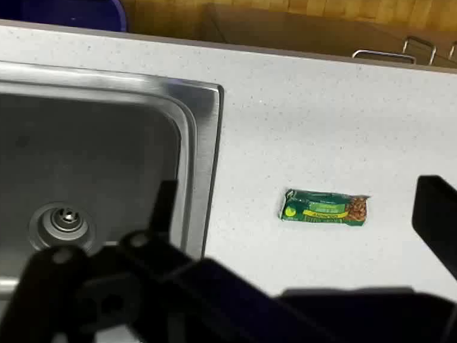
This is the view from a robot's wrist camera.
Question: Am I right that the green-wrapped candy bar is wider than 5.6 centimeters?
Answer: No.

